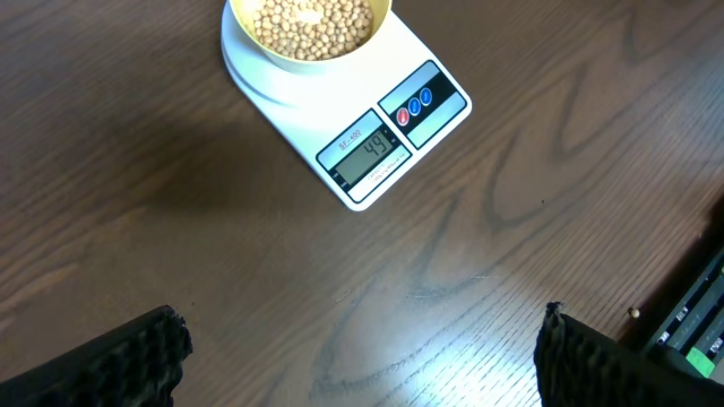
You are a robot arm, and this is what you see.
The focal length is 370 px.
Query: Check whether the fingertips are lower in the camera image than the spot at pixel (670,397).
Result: no
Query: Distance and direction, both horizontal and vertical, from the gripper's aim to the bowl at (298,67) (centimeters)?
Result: left 5.0 centimeters, up 4.3 centimeters
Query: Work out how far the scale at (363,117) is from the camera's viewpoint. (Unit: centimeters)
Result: approx. 32.2 centimeters
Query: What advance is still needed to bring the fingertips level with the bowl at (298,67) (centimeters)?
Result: approx. 22.1 centimeters
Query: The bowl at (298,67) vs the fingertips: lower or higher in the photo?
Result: higher
